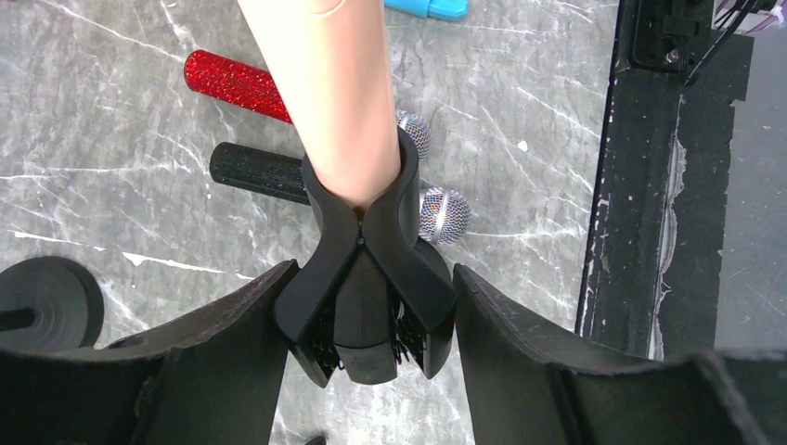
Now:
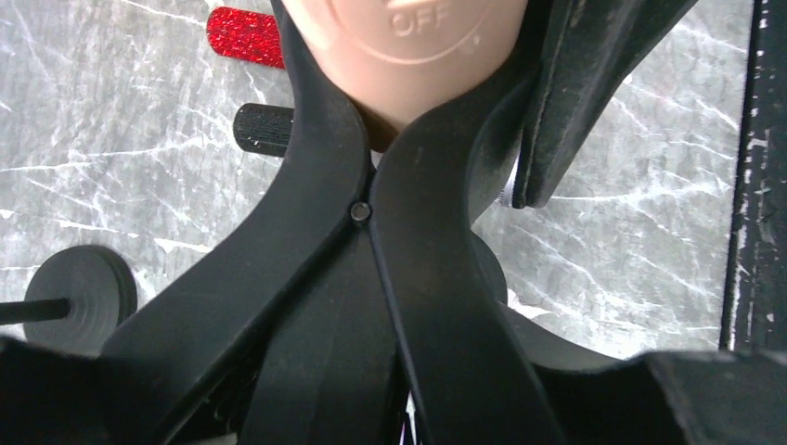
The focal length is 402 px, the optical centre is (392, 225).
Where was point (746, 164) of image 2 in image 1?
[596, 216]
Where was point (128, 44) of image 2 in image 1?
[92, 64]
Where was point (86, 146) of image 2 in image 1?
[45, 160]
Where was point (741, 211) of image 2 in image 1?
[591, 249]
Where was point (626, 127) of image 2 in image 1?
[522, 183]
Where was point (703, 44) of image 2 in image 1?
[574, 128]
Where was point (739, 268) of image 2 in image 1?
[588, 288]
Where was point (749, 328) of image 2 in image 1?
[591, 330]
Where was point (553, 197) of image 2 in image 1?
[469, 233]
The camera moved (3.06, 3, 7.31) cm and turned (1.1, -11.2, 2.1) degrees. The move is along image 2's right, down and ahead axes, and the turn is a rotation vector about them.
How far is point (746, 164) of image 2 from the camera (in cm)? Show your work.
Same point in image 1: (596, 216)
Lens distortion: small
With the camera's turn undone = (596, 216) rotated by (-1.1, 11.2, -2.1) degrees = (707, 213)
Disparity in y = 213 - 164 = 49 px
Pixels from centre = 213 - 225 = -12 px
Depth = (focal length * move down - pixels from centre * move ahead) / disparity = (402 * 3 - (-12) * 7.31) / 49 = (1206 - (-87.72)) / 49 = 1293.72 / 49 = 26.4 cm
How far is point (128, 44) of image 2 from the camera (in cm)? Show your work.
Same point in image 1: (92, 64)
Lens distortion: small
With the camera's turn undone = (92, 64) rotated by (-1.1, 11.2, -2.1) degrees = (197, 99)
Disparity in x = 197 - 128 = 69 px
Pixels from centre = 197 - 392 = -195 px
Depth = (focal length * move right - pixels from centre * move ahead) / disparity = (402 * 3.06 - (-195) * 7.31) / 69 = (1230.12 - (-1425.45)) / 69 = 2655.57 / 69 = 38.5 cm
